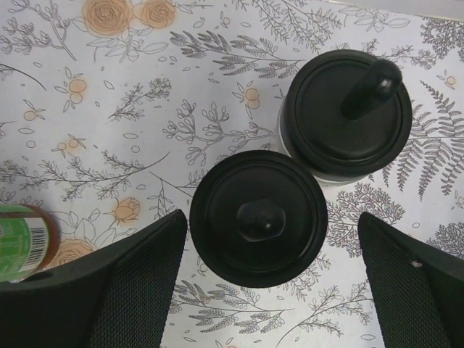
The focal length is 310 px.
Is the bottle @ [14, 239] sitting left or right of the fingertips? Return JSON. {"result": "left"}
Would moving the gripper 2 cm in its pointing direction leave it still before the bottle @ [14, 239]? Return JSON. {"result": false}
